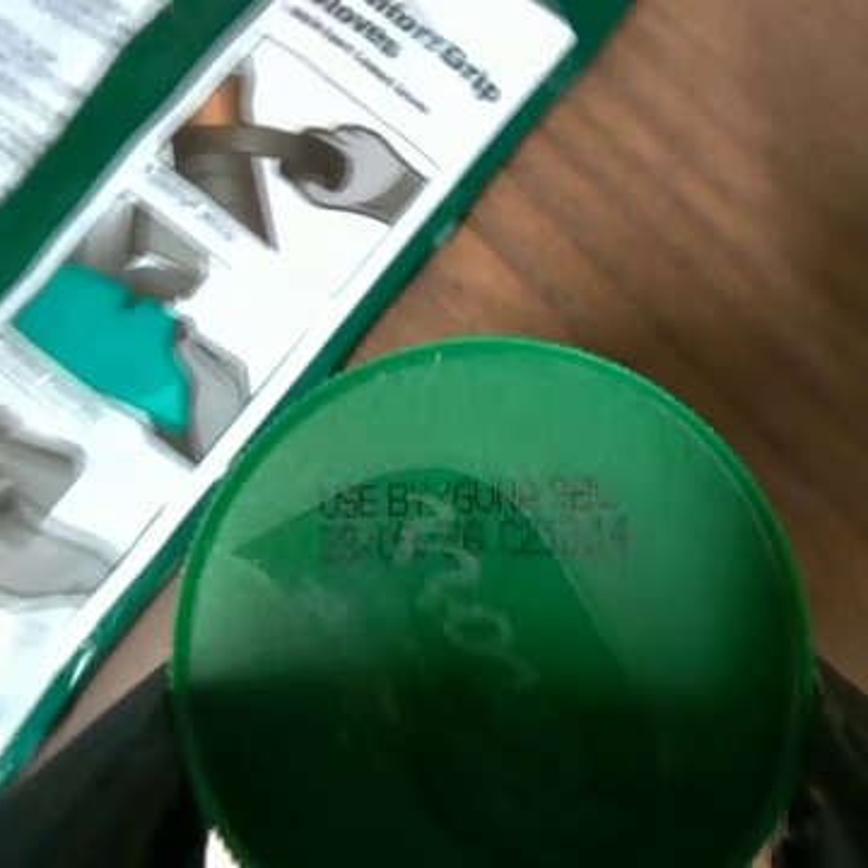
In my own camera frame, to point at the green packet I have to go up.
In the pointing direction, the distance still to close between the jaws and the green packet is 10 centimeters.
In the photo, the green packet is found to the left of the gripper.
